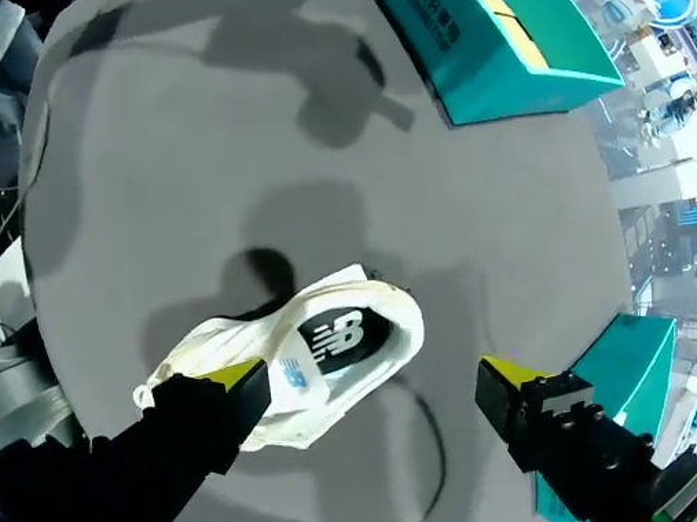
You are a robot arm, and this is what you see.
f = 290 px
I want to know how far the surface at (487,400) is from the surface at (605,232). 519 millimetres
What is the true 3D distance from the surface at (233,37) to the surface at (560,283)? 569 millimetres
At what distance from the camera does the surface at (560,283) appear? 350 millimetres
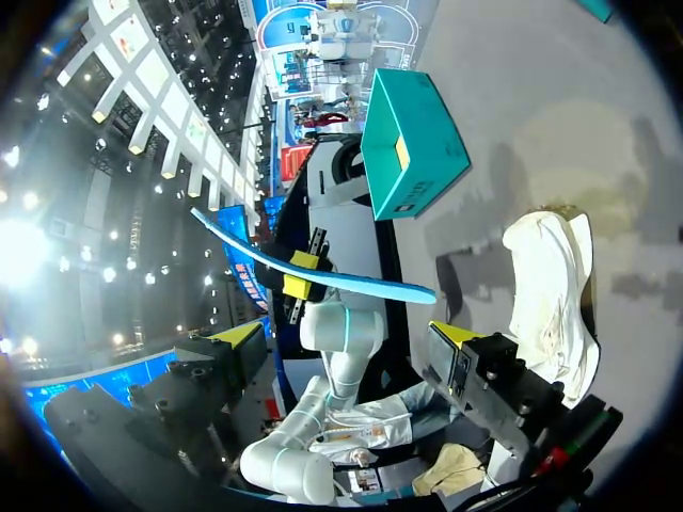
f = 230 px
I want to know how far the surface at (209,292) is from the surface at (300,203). 5066 millimetres
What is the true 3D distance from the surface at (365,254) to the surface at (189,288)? 5255 millimetres
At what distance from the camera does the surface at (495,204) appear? 340 millimetres
